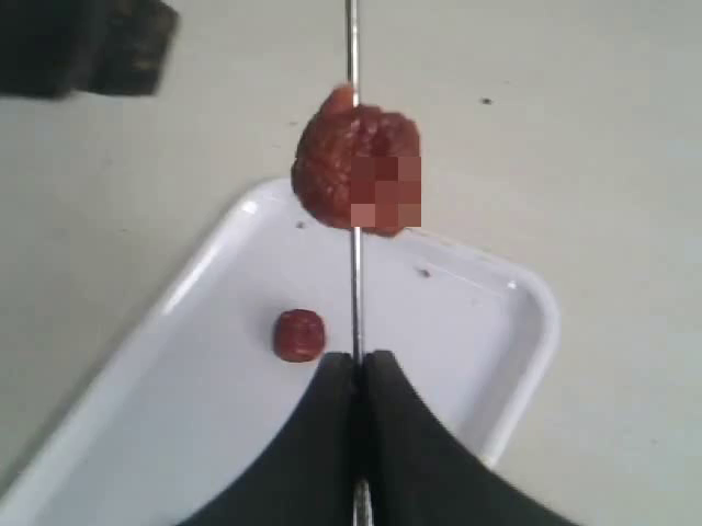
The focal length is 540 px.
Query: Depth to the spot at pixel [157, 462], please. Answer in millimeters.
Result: The range from the camera to the spot at pixel [157, 462] is 258 millimeters.
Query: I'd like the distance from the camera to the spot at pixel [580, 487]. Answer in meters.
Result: Looking through the camera, the spot at pixel [580, 487] is about 0.202 meters away.
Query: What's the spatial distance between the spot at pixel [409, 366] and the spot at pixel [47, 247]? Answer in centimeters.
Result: The distance of the spot at pixel [409, 366] from the spot at pixel [47, 247] is about 26.4 centimeters.
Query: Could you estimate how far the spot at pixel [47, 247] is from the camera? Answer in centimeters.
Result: Relative to the camera, the spot at pixel [47, 247] sits at a depth of 36.4 centimeters.
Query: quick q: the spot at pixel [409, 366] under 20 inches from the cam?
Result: yes
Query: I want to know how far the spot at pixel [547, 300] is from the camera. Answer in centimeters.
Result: In camera coordinates, the spot at pixel [547, 300] has a depth of 23.4 centimeters.
